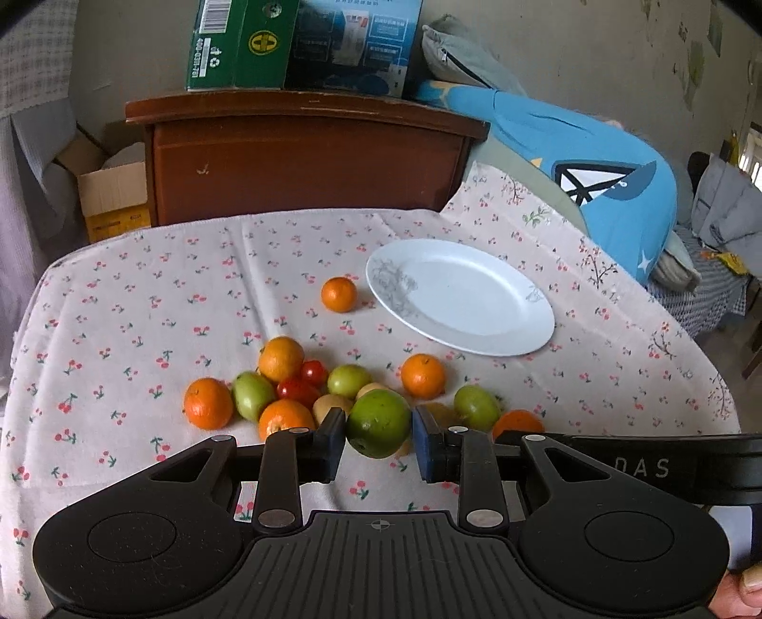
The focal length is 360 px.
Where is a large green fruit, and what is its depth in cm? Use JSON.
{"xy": [377, 422], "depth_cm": 13.9}
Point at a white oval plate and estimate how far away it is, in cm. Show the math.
Location: (475, 305)
Edges: (368, 257), (551, 336)
Apparent size = √((551 - 368)² + (336 - 257)²) = 199 px
Real size ≈ 20.2 cm
Depth = focal length × real size / apparent size = 360 × 20.2 / 199 = 36.5 cm
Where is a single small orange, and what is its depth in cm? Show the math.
Location: (338, 294)
Edges: (320, 294), (358, 294)
Apparent size = 358 - 320 = 38 px
Real size ≈ 3.2 cm
Depth = focal length × real size / apparent size = 360 × 3.2 / 38 = 30.3 cm
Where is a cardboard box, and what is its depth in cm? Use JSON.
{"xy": [111, 194], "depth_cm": 39.3}
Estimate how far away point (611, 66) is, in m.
0.79
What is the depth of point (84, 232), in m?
0.41
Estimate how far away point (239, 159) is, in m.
0.36
